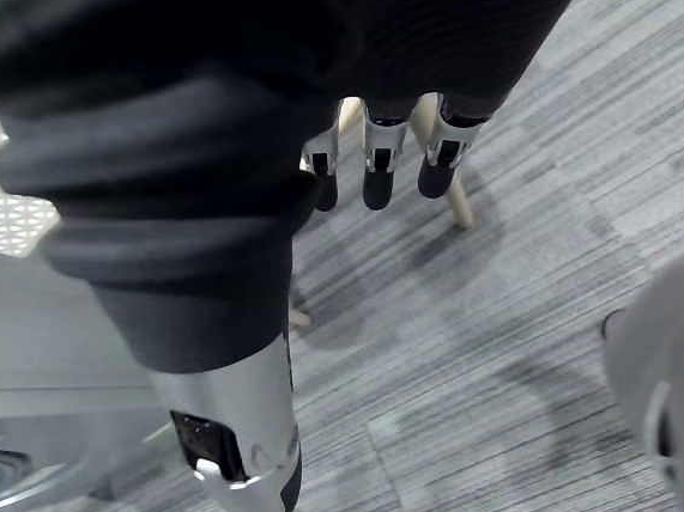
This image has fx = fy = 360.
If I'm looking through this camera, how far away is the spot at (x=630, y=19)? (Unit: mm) 639 millimeters
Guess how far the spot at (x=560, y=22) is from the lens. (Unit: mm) 684 millimeters
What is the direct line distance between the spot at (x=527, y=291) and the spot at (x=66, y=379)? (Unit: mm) 667 millimeters
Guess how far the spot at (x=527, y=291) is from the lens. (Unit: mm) 583 millimeters
